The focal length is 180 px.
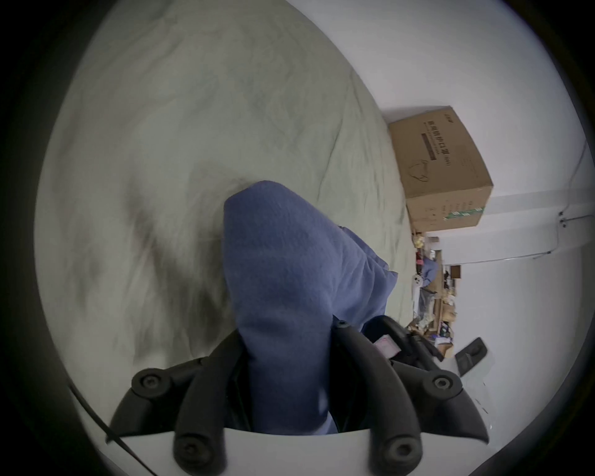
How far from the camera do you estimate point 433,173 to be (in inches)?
26.71

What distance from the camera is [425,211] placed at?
2.683ft

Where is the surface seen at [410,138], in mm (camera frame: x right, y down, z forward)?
(667, -593, 790)

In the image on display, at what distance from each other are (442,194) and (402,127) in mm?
535

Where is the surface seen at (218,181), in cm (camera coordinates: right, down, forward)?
(-5.7, -4.2, 11.6)

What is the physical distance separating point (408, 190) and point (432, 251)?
24.20 inches

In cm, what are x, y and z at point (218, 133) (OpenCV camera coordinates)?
(-6.3, -8.4, 11.4)

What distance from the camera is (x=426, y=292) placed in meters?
0.978

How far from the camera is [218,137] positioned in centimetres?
11.4

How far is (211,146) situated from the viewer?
110 millimetres

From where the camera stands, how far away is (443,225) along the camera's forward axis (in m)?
0.912

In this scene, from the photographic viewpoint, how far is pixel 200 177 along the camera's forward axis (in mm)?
105

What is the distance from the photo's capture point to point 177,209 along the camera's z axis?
0.305 feet

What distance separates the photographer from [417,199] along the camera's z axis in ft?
2.400

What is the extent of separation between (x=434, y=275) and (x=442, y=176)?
74.6cm
